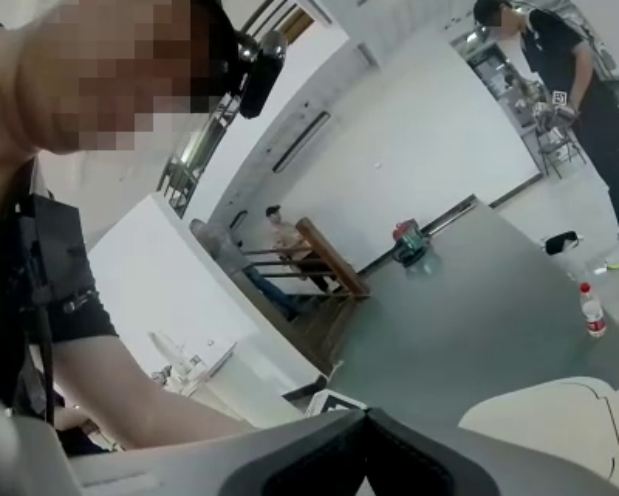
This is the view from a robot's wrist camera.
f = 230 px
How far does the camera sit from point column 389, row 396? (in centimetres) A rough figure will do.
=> It's about 103 cm away.
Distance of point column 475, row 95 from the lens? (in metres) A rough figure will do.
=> Close to 2.55 m.
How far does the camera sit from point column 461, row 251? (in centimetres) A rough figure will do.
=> Around 186 cm.
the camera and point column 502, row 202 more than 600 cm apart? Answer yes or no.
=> No
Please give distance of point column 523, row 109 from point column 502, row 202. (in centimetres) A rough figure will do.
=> My estimate is 140 cm.
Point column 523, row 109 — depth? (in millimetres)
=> It's 2276 mm away.
